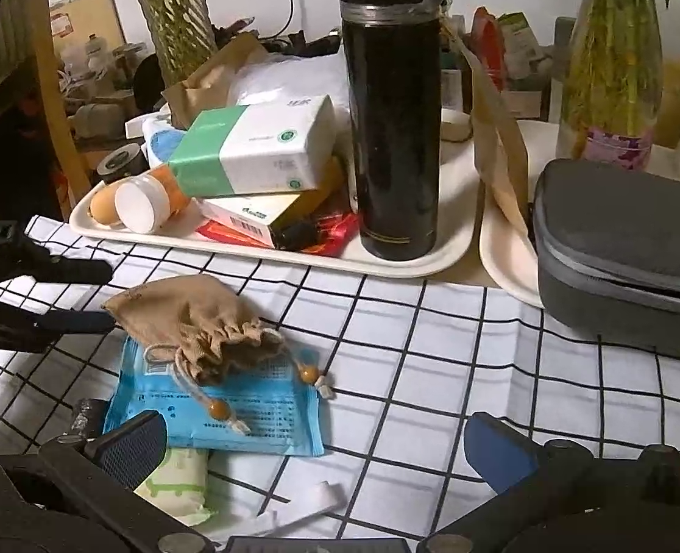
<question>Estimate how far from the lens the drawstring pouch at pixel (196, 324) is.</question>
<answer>The drawstring pouch at pixel (196, 324) sits about 27.7cm away.</answer>
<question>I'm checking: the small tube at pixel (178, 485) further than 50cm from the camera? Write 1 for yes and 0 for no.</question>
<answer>0</answer>
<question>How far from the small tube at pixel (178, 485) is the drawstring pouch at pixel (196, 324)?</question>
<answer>I get 10.1cm.</answer>
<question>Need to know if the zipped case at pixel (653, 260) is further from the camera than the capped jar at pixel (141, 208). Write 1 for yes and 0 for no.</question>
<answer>0</answer>
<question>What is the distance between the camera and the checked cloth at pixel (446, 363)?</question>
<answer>About 29.0cm from the camera.</answer>
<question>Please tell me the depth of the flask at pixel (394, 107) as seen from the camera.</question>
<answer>The camera is 28.1cm from the flask at pixel (394, 107).</answer>
